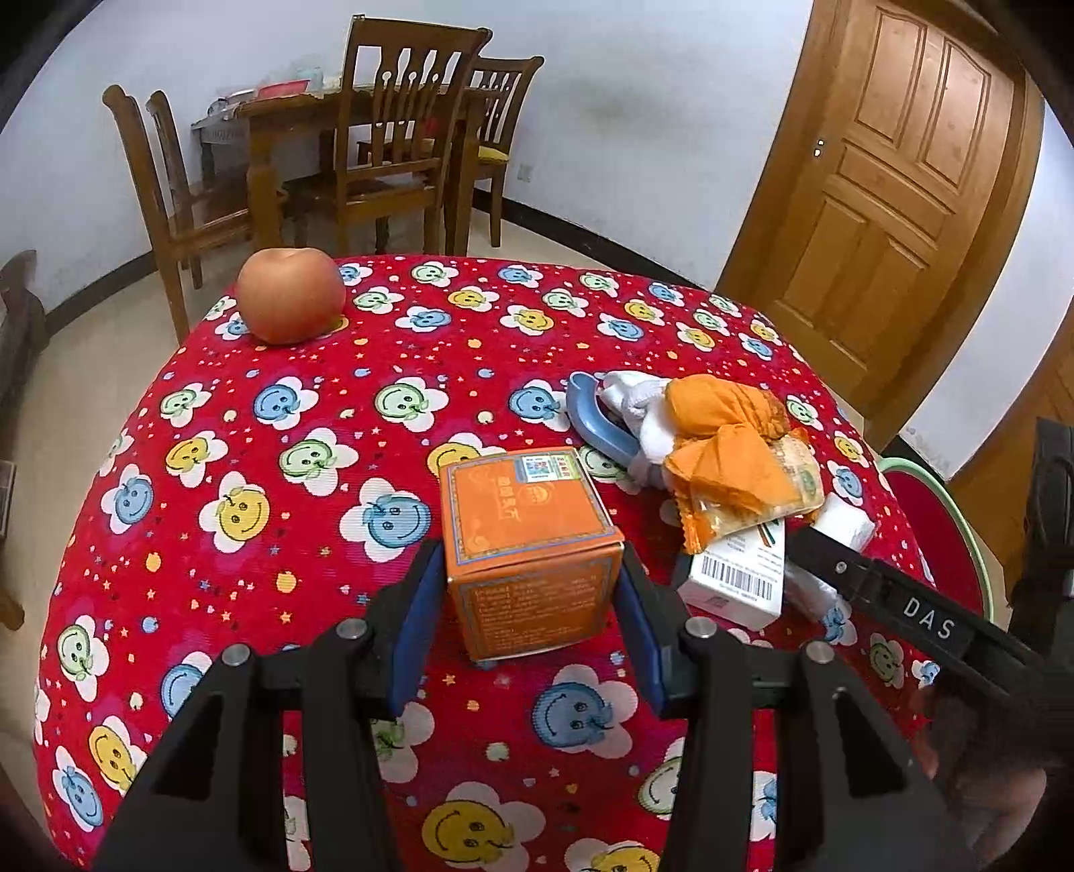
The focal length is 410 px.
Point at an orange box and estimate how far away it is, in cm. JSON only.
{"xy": [531, 537], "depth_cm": 9.7}
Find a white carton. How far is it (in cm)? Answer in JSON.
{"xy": [736, 579], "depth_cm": 14.9}
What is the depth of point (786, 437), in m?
0.18
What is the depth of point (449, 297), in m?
0.30
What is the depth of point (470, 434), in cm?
20.6
